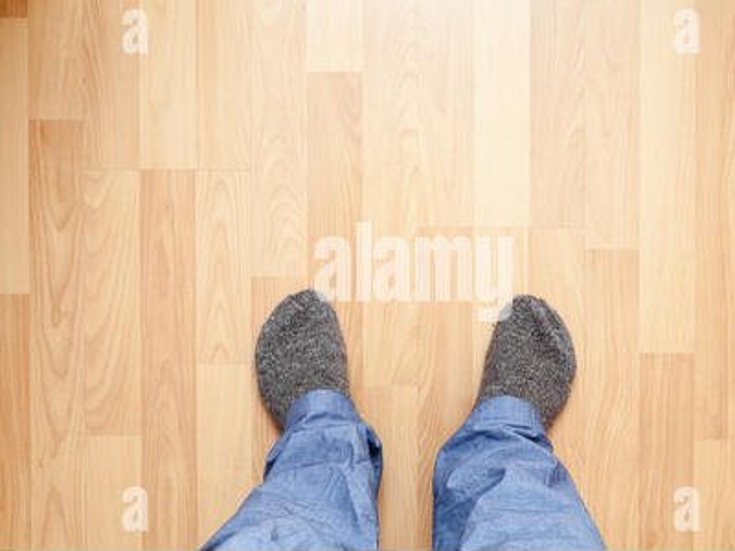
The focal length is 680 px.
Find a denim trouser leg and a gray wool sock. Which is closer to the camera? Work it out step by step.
Denim trouser leg: at (313, 483), depth ≈ 70.8 cm
Gray wool sock: at (300, 353), depth ≈ 81.0 cm
Compare the depths: 70.8 < 81.0
Closer to the camera: denim trouser leg
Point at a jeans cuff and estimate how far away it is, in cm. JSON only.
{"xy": [508, 412], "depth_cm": 77.4}
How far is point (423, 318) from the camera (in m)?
0.81
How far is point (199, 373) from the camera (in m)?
0.81
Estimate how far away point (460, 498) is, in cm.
71.3
